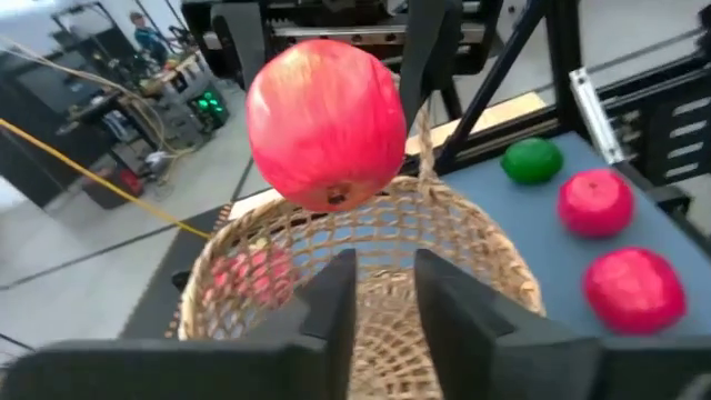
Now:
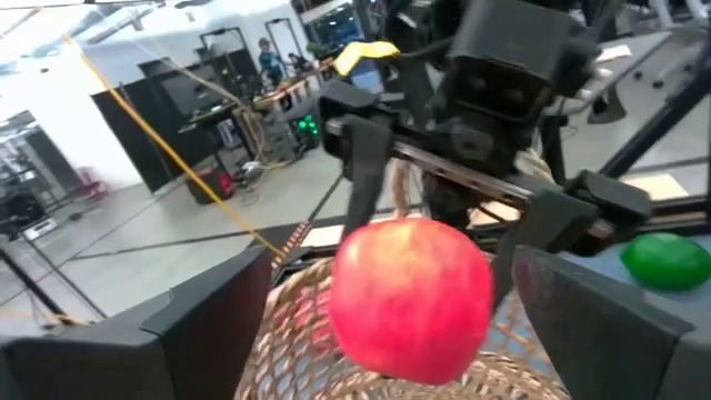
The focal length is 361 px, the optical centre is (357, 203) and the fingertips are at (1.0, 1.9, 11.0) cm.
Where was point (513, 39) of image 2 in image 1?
out of view
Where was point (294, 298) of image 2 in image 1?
[227, 252]
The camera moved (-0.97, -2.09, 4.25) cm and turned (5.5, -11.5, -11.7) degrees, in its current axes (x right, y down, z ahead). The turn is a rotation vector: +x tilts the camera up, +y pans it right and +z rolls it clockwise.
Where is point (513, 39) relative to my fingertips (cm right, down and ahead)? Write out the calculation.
In image 1: out of view, so can't triangulate
Depth by eye ≈ 15.8 cm
Right of the camera = (x - centre x) × depth / focal length = (513 - 357) × 15.8 / 361 = 6.8 cm
Down from the camera = (y - centre y) × depth / focal length = (39 - 203) × 15.8 / 361 = -7.2 cm
Offset = (right, down, depth) - fingertips = (6.8, -7.2, 15.8) - (1.0, 1.9, 11.0) = (5.8, -9.1, 4.8) cm
Would the fingertips close on that exact spot? no
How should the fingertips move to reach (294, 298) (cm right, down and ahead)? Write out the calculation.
In image 1: (227, 252)
Lens distortion: small
With the camera's turn undone = (227, 252) rotated by (-5.5, 11.5, 11.7) degrees = (292, 265)
Parallax in y = 265 - 298 = -33 px
Pixels from centre = 265 - 203 = 62 px
Depth = (focal length × move down - pixels from centre × move ahead) / parallax = (361 × (-2.09) - 62 × 4.25) / (-33) = (-754.49 - 263.5) / (-33) = -1017.99 / (-33) = 30.8 cm
Right of the camera = (x - centre x) × depth / focal length = (294 - 357) × 30.8 / 361 = -5.4 cm
Down from the camera = (y - centre y) × depth / focal length = (298 - 203) × 30.8 / 361 = 8.1 cm
Offset = (right, down, depth) - fingertips = (-5.4, 8.1, 30.8) - (1.0, 1.9, 11.0) = (-6.4, 6.2, 19.8) cm
Would the fingertips close on that exact spot? no
